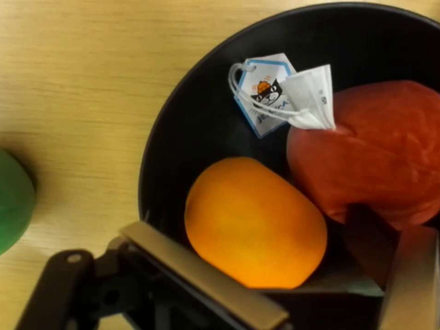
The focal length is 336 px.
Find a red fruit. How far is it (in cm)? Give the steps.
Pixel: (379, 152)
Edges: (337, 93), (430, 218)
Apparent span = √((430 − 337)² + (218 − 93)²) = 156 px
Physical span ≈ 6.9 cm
Distance = focal length × physical span / apparent span = 336 × 6.9 / 156 = 14.9 cm
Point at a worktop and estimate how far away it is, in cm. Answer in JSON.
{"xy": [82, 91], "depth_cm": 21.4}
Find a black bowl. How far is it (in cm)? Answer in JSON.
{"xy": [201, 119], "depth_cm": 19.2}
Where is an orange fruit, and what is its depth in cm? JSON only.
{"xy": [256, 224], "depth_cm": 15.3}
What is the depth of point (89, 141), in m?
0.223
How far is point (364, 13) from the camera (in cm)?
13.6
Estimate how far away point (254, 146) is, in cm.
20.9
